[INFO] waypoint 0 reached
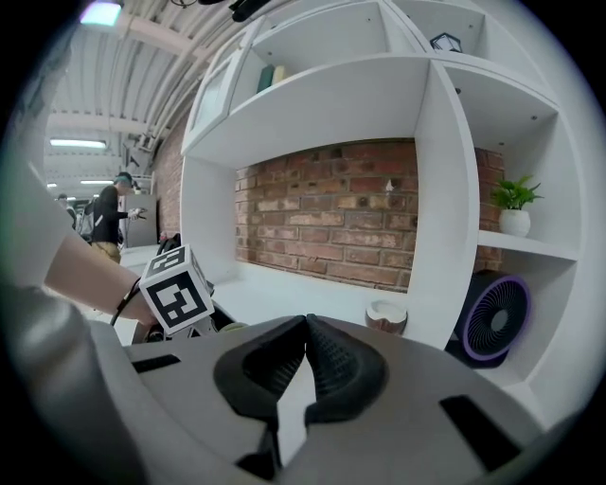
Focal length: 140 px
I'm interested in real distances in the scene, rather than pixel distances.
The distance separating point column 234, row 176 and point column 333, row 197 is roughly 0.486 m.
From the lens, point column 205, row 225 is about 0.528 m away.
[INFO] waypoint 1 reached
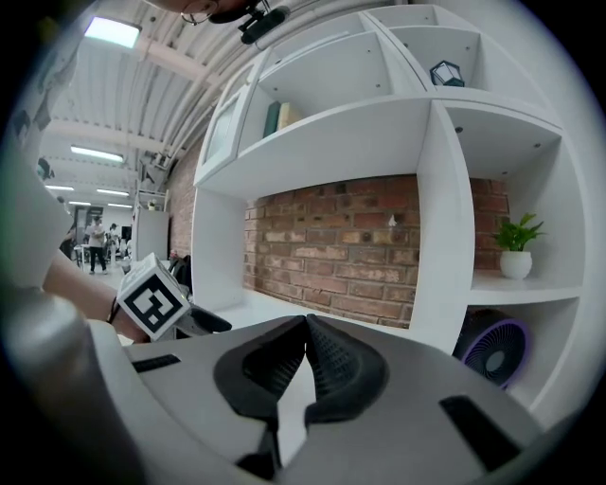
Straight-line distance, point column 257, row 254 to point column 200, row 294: 0.346 m.
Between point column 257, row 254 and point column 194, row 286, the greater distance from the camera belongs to point column 257, row 254.
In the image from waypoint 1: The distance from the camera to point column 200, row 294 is 0.513 m.
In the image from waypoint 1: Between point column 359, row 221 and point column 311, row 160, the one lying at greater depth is point column 359, row 221.
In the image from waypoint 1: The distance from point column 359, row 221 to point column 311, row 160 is 0.269 m.
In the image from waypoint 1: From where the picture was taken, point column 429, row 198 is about 0.230 m away.
